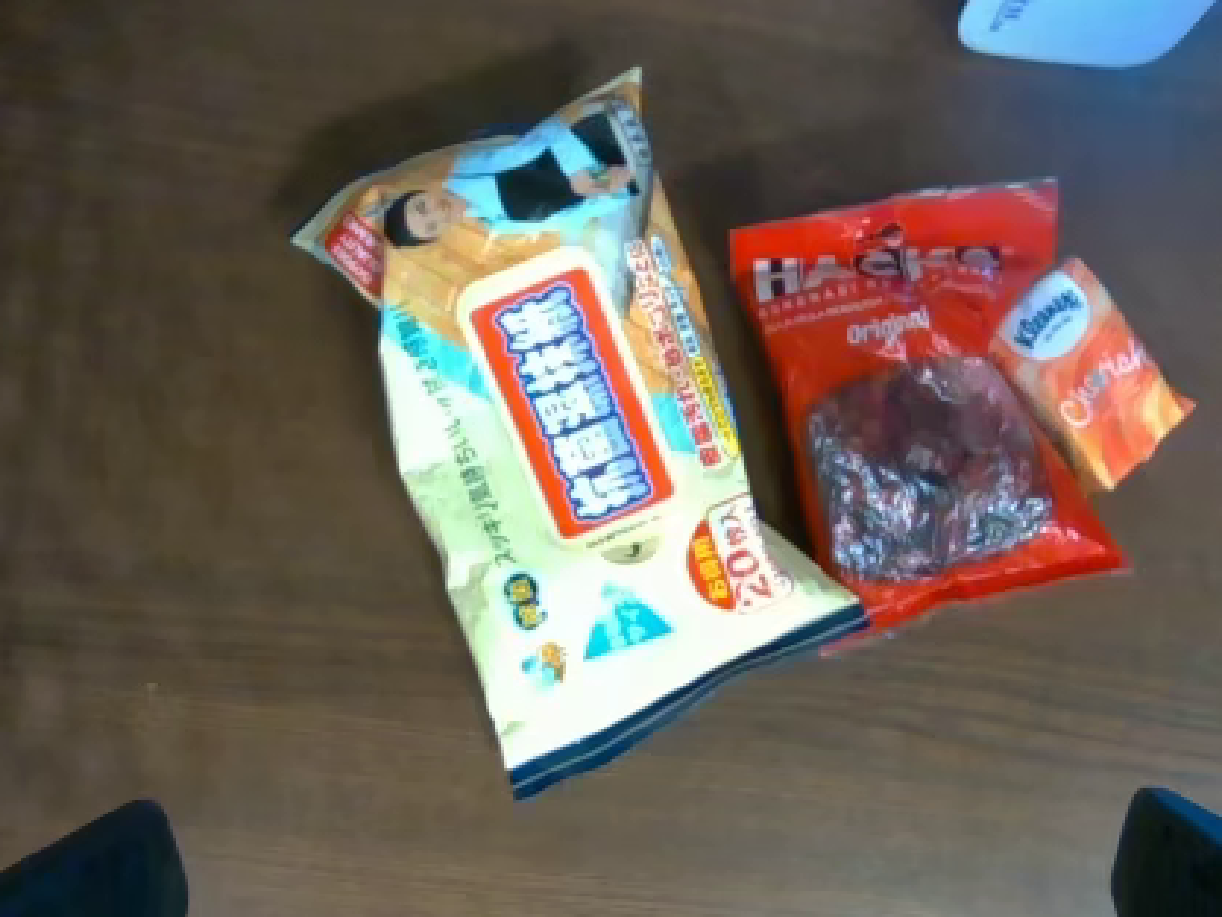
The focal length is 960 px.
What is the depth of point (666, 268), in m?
0.319
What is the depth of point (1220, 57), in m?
0.398
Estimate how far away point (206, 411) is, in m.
0.345
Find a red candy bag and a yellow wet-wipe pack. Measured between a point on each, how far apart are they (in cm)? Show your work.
Red candy bag: at (950, 511), depth ≈ 32.6 cm
Yellow wet-wipe pack: at (631, 587), depth ≈ 32.9 cm
Offset in the image plane ≈ 11.3 cm
Depth offset = 32.9 - 32.6 = 0.3 cm
Total distance = sqrt(offset in the image plane^2 + depth offset^2) = sqrt(11.3^2 + 0.3^2) = 11.3 cm
